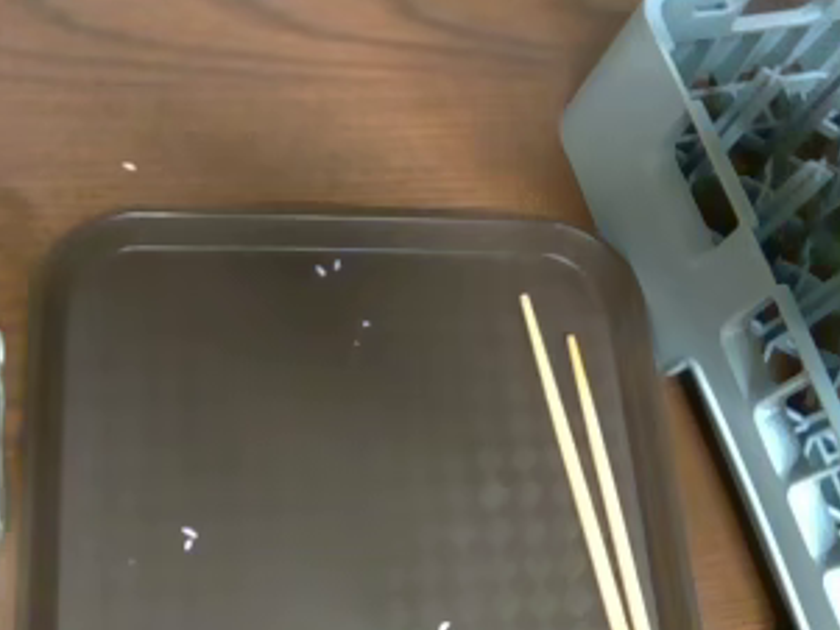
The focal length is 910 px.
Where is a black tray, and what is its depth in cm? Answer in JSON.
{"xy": [288, 408], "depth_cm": 42.8}
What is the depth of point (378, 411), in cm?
43.6
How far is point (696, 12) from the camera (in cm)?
45.0
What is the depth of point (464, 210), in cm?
48.3
